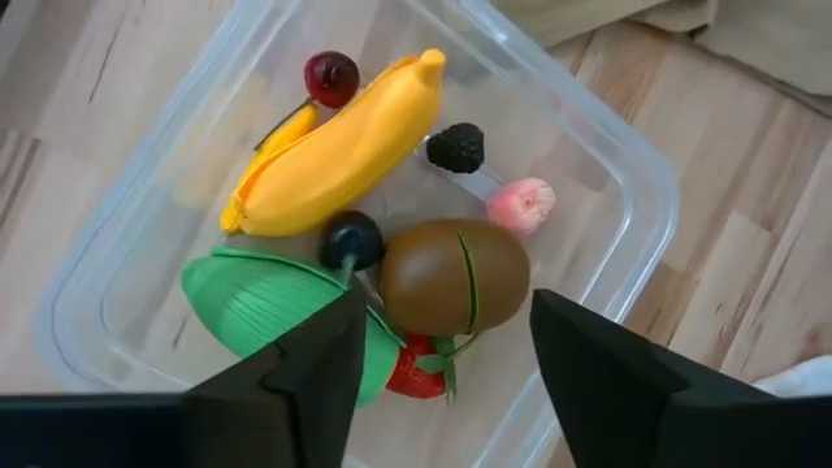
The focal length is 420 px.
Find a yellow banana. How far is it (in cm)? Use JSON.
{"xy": [313, 177], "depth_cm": 16.3}
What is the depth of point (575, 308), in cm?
9.2
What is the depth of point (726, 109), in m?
0.246
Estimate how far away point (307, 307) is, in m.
0.159
